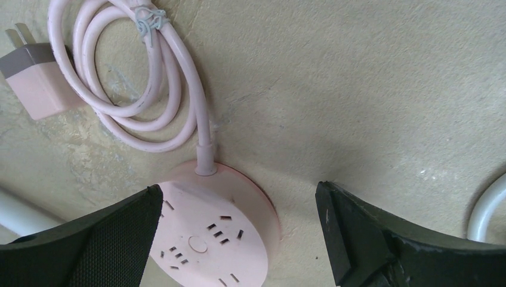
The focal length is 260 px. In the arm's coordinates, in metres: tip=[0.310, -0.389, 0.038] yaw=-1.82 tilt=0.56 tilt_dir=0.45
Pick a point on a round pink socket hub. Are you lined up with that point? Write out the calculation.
Round pink socket hub: pixel (218, 234)
Where the gripper would land: (257, 169)
Error right in the image ≈ -0.014 m
Error up in the image ≈ -0.034 m
Image right, in the arm's axes = (cos(yaw), sin(yaw)) = (cos(-1.82), sin(-1.82)) = (-0.247, -0.969)
Image up, in the arm's axes = (-sin(yaw), cos(yaw)) = (0.969, -0.247)
Move = error right * image right + error up * image up = -0.014 * (-0.247, -0.969) + (-0.034) * (0.969, -0.247) = (-0.029, 0.022) m
New position = tip + move = (0.310, -0.389) + (-0.029, 0.022) = (0.281, -0.367) m
Length of the move = sqrt((-0.029)^2 + 0.022^2) = 0.036 m
Lined up (within 0.02 m)? 0.036 >= 0.02, so no
